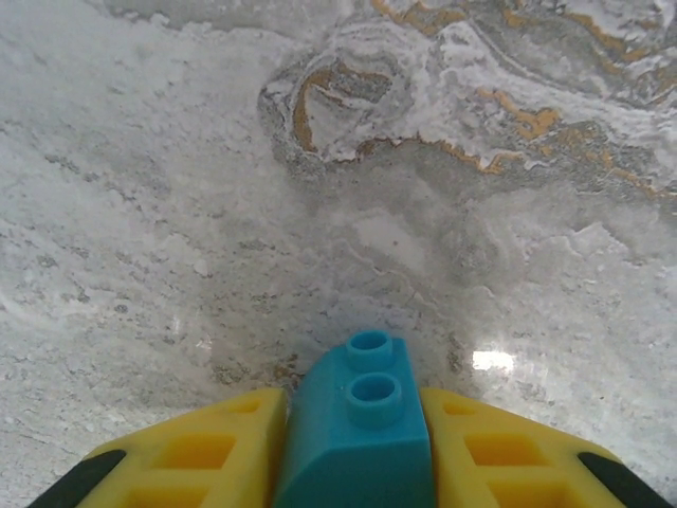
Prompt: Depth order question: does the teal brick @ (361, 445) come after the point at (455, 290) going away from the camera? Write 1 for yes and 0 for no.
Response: 0

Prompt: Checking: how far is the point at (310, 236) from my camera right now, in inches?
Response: It's 3.4in away.

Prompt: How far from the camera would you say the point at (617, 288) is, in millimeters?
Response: Maybe 90mm.

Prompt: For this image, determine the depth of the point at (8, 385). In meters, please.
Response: Around 0.096m.

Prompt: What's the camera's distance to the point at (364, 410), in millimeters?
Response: About 69mm.

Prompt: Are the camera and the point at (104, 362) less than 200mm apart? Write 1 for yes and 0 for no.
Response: 1

